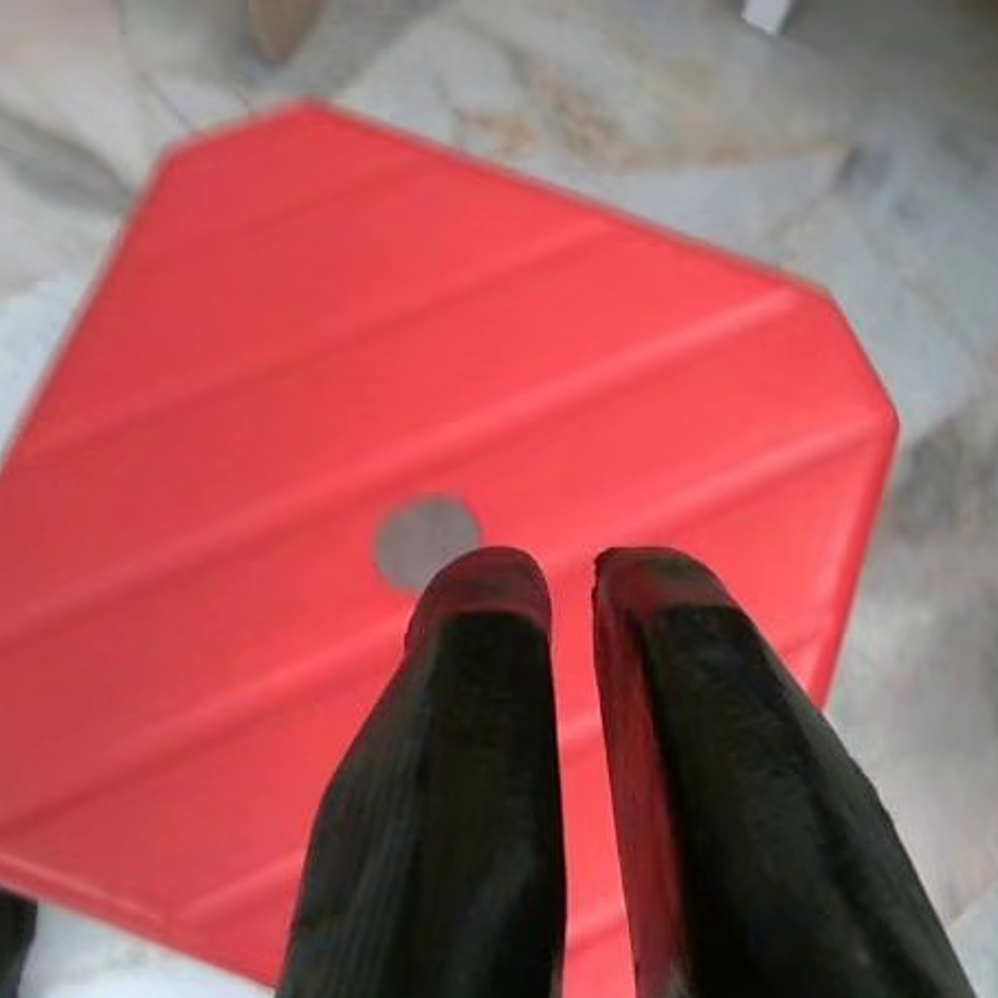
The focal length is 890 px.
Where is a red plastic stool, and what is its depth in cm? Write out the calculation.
Pixel: (361, 350)
Endpoints: (252, 977), (541, 188)
Size in pixels = sqrt((541 - 252)^2 + (977 - 188)^2) = 840 px
Real size: about 25.7 cm
Distance = focal length * real size / size in pixels = 890 * 25.7 / 840 = 27.2 cm
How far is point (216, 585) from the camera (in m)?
0.26
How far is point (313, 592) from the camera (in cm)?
26.2
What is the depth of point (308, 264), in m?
0.29
